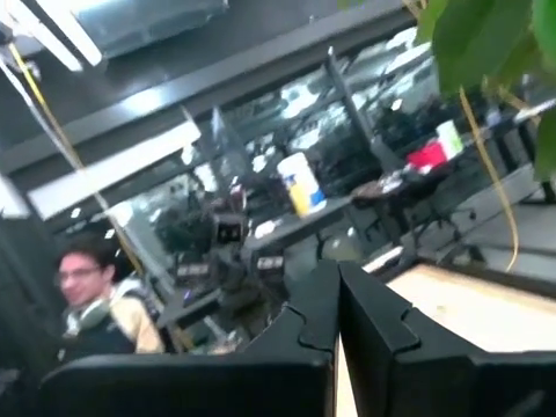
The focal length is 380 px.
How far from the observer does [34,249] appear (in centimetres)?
279.9

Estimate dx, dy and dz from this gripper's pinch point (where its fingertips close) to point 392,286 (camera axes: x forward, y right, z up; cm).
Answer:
(65.9, 22.0, -14.4)

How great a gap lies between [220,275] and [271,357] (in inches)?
22.25

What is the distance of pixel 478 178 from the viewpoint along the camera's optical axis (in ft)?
12.39

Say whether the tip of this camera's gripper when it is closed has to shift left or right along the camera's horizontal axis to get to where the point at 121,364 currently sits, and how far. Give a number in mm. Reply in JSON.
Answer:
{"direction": "left", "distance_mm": 33}

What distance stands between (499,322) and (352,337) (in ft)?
1.63

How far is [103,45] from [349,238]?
103.33 inches

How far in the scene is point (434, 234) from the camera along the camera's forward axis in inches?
136.31

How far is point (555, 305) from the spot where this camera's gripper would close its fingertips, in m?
0.49

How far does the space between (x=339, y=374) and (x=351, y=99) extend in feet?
11.86

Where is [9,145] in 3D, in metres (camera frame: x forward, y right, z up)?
(3.278, -2.232, 0.527)

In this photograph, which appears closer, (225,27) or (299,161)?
(299,161)

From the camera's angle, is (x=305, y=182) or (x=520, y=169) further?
(x=520, y=169)

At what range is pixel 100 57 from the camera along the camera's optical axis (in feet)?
9.59

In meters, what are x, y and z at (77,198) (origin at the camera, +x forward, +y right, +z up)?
(3.444, -1.773, 0.087)

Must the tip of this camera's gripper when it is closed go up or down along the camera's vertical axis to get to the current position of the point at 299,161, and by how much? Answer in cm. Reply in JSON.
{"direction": "up", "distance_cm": 19.2}

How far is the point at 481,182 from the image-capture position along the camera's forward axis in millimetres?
3786

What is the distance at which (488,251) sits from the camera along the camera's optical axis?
9.057 feet

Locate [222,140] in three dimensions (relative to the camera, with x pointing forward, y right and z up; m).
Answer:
(3.722, -0.530, 0.662)

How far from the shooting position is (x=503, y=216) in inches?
129.45

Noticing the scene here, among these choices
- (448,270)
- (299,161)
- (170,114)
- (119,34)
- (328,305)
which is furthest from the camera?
(170,114)

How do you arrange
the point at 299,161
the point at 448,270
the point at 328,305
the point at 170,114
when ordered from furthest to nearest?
1. the point at 170,114
2. the point at 299,161
3. the point at 448,270
4. the point at 328,305

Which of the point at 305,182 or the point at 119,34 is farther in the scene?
the point at 119,34

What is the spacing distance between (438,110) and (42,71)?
362.1 cm

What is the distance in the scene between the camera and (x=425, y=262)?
0.79 m

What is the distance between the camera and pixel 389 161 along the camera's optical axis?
3.78 m

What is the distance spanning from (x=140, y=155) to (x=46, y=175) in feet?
2.57
